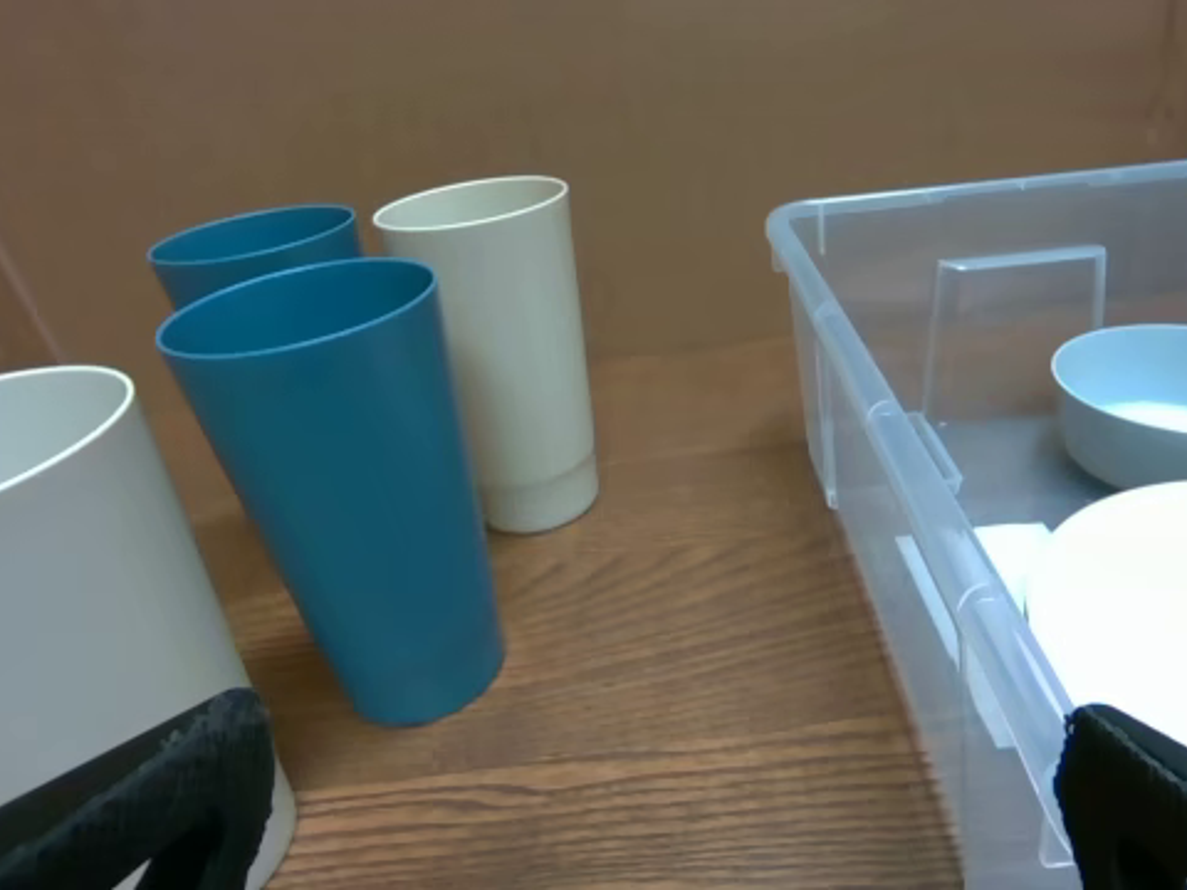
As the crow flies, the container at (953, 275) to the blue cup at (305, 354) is 336 millimeters.
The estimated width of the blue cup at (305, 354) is 74 millimeters.
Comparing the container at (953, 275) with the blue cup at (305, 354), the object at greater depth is the container.
